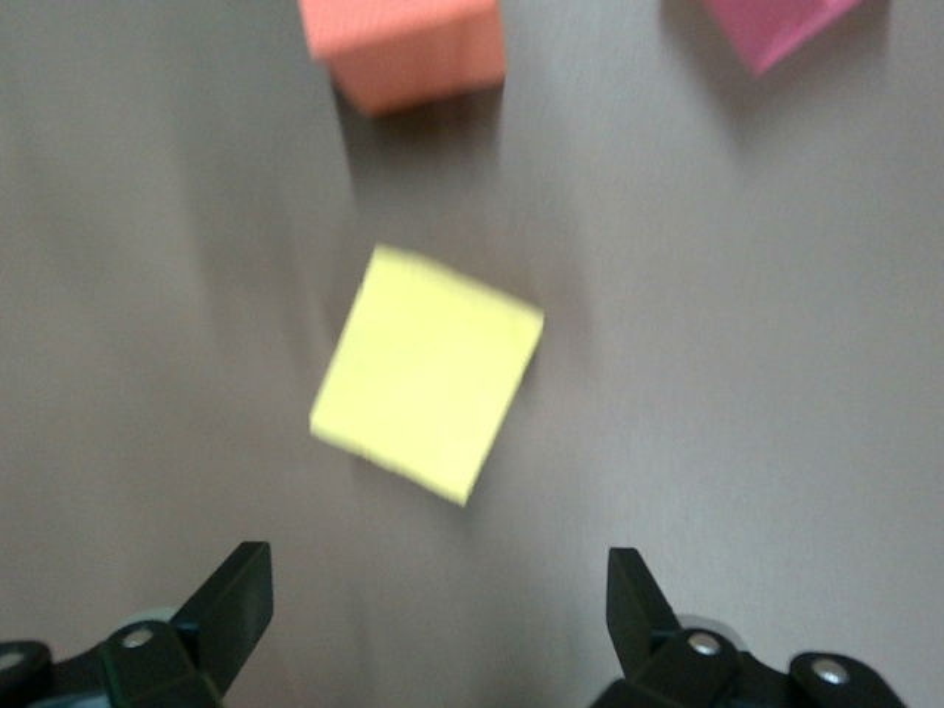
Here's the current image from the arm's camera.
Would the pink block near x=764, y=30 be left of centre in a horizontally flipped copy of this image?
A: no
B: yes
B
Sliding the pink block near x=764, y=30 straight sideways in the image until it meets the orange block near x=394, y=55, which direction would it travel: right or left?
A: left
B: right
A
